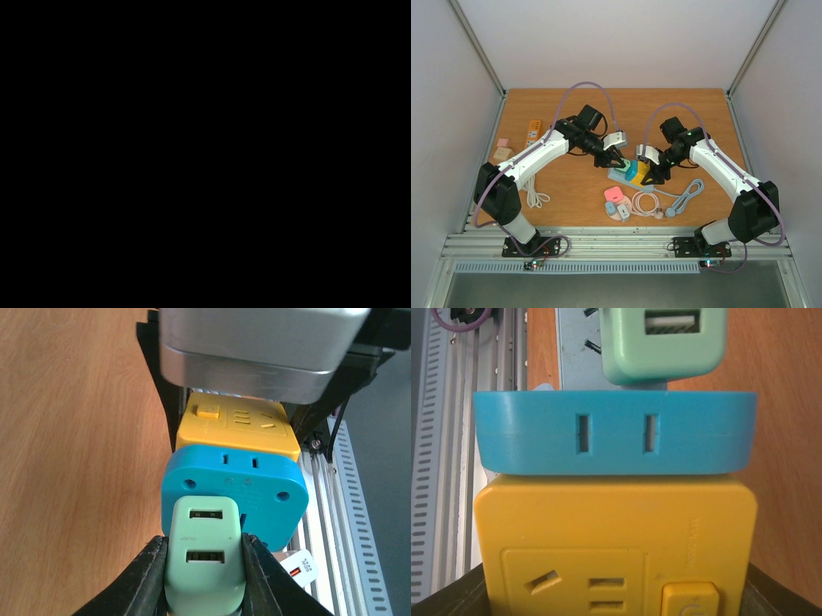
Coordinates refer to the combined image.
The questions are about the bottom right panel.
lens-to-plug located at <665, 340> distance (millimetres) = 53
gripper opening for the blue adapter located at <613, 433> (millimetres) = 16
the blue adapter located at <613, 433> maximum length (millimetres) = 58
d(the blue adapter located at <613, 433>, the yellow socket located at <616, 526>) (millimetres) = 20
